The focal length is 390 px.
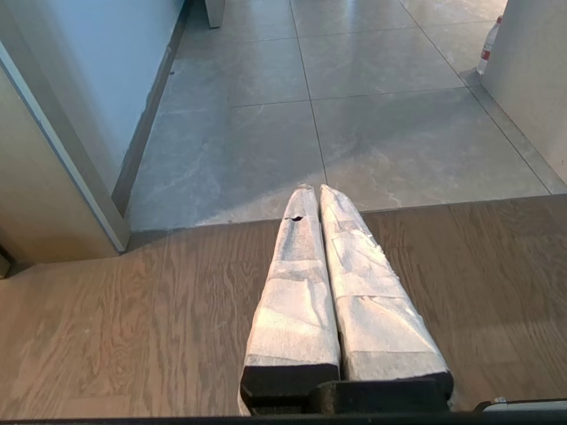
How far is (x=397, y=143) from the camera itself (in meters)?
1.241

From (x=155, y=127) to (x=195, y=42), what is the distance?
762 mm

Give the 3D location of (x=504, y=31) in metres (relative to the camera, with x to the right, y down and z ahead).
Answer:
(0.747, -0.611, 1.286)

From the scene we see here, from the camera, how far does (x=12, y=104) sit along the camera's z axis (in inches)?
26.54

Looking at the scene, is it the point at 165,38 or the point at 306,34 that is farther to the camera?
the point at 306,34

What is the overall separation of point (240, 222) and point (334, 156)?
1.278 ft

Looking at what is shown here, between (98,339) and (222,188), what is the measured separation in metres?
0.522

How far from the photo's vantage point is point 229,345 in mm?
797

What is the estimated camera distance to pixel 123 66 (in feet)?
4.011

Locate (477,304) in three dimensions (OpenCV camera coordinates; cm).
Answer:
(42.6, 20.4, 82.9)

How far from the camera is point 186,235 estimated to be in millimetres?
1018

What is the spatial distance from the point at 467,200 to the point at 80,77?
106.1 centimetres

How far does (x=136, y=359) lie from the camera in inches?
31.00

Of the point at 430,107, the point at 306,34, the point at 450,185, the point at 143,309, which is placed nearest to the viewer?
the point at 143,309

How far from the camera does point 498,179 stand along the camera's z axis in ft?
3.600

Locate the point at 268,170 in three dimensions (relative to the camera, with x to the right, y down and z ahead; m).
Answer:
(-0.047, -0.127, 1.186)

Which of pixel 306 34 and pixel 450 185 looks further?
pixel 306 34

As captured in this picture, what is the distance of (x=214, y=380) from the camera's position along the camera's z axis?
748 mm

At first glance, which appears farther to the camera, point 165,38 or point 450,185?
point 165,38

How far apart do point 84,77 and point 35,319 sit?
1.979 ft

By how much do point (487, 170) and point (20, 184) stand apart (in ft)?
3.965

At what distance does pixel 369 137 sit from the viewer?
1.276m

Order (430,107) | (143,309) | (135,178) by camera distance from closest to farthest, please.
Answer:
(143,309)
(135,178)
(430,107)
